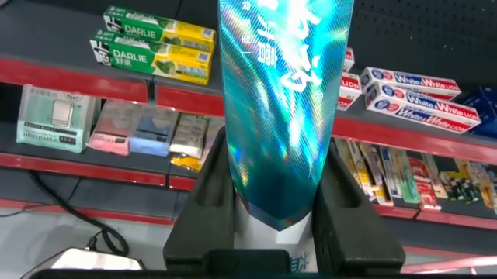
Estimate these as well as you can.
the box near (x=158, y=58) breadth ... 5.3 centimetres.
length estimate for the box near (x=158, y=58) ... 19.0 centimetres.
